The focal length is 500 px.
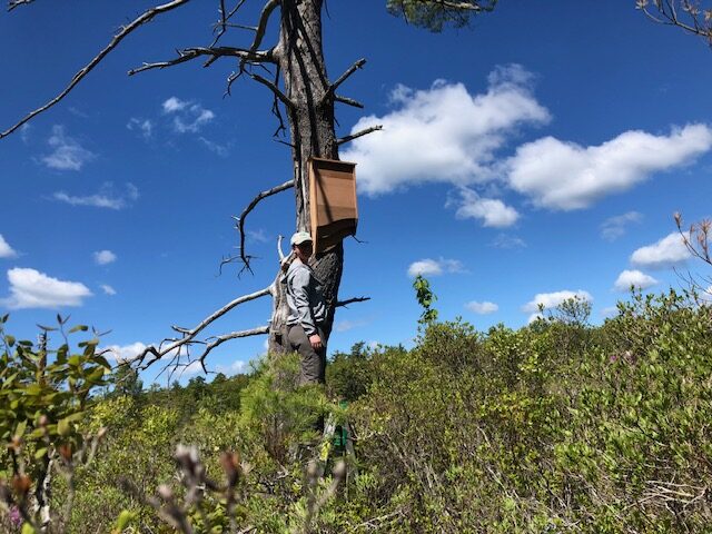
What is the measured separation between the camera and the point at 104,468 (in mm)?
4672

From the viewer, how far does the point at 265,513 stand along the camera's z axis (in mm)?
2619

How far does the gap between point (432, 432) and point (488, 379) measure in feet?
4.05

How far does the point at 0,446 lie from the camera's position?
1494 millimetres

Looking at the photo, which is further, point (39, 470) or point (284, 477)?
point (284, 477)

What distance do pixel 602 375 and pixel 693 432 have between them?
3.03 feet

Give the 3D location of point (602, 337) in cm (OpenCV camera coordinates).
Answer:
(634, 182, 1291)

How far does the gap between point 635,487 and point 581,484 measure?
60cm

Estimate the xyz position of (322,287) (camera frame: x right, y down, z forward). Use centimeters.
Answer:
(-30, 18, 444)

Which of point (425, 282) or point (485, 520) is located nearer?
point (485, 520)

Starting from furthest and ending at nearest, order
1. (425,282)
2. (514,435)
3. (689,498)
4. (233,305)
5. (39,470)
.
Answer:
(425,282), (233,305), (514,435), (689,498), (39,470)

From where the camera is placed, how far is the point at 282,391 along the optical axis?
2.84 m

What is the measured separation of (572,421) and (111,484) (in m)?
4.04

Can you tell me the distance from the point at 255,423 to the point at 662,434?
2.02 m

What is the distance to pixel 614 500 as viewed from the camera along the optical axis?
240cm

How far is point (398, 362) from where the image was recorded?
9.05 meters

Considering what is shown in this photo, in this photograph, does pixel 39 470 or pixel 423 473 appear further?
pixel 423 473

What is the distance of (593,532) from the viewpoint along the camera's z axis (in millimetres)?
2373

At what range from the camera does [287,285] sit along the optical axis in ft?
14.3

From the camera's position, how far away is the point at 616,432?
2373mm

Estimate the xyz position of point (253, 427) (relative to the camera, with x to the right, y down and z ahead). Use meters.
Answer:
(-0.57, 0.89, 2.79)

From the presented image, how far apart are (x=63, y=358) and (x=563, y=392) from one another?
352 cm

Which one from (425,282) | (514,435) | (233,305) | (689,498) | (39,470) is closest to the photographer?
(39,470)
